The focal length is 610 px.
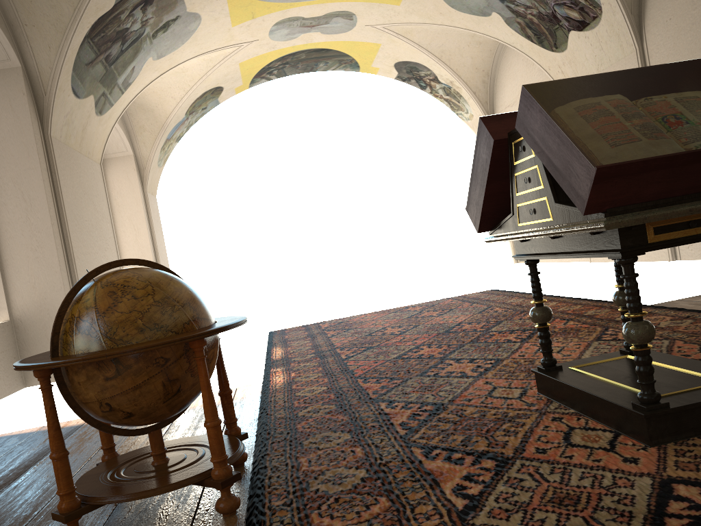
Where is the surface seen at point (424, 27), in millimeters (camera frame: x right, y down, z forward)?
(2050, -6824, 16750)

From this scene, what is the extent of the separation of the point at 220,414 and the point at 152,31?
9783 mm

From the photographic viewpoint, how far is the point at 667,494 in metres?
2.52

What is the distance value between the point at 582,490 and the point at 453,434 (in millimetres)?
1131

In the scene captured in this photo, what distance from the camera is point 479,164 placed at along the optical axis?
4092 mm

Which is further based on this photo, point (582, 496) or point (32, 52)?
point (32, 52)

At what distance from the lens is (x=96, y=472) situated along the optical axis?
3555mm

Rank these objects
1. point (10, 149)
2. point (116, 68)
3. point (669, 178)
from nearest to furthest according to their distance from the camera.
point (669, 178) → point (10, 149) → point (116, 68)

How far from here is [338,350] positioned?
7961 millimetres

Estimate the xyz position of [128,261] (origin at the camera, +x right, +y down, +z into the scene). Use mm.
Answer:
(-1291, -80, 3526)

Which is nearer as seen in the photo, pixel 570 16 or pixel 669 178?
pixel 669 178

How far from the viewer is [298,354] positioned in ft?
27.0

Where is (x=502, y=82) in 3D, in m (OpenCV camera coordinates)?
(4.62, -5.84, 18.41)

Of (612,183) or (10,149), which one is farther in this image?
(10,149)

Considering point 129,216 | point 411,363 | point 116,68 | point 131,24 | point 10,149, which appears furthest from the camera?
point 129,216

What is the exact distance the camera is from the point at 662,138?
112 inches

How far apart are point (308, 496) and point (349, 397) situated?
2060 millimetres

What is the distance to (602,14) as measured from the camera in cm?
1207

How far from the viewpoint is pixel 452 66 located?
18.4 meters

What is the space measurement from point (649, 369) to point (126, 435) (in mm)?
2817

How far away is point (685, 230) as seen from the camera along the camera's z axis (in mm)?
3031

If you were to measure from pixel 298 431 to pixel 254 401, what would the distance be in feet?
4.91

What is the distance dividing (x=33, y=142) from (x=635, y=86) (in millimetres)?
9710
